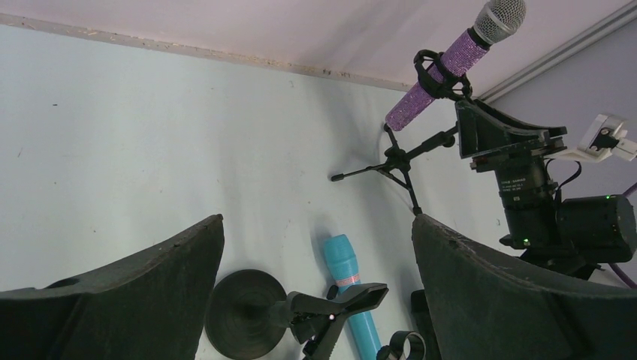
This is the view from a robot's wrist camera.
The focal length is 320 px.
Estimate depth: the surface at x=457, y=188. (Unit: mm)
712 mm

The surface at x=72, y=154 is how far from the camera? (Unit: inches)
15.2 in

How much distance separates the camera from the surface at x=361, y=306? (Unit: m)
0.243 m

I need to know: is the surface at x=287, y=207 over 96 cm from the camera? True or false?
false

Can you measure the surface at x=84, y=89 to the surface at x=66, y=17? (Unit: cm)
10.7 cm

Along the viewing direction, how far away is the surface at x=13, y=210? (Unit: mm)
344 mm

